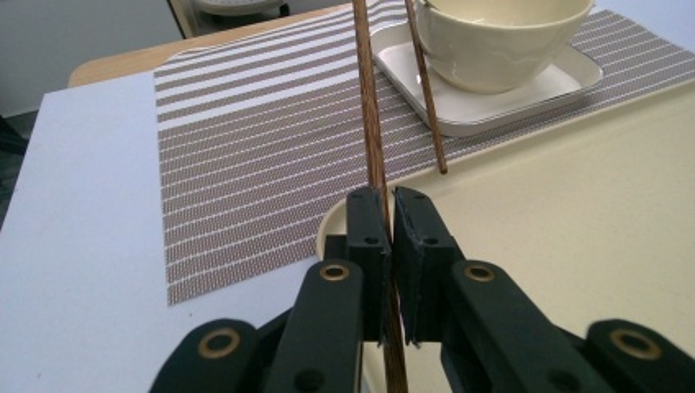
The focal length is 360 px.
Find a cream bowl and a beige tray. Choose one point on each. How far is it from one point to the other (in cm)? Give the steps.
Cream bowl: at (494, 41), depth ≈ 22.3 cm
Beige tray: at (566, 205), depth ≈ 20.8 cm
Gap across the image ≈ 10.9 cm
Depth gap = 22.3 − 20.8 = 1.5 cm
Straight-line distance = √(gap across the image² + depth gap²) = √(10.9² + 1.5²) = 11.0 cm
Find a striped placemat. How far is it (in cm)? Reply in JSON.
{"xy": [259, 112], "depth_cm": 28.5}
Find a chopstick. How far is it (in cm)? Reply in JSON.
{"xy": [433, 120], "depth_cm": 23.6}
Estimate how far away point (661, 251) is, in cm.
18.6
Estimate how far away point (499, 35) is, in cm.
21.8
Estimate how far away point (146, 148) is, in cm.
26.5
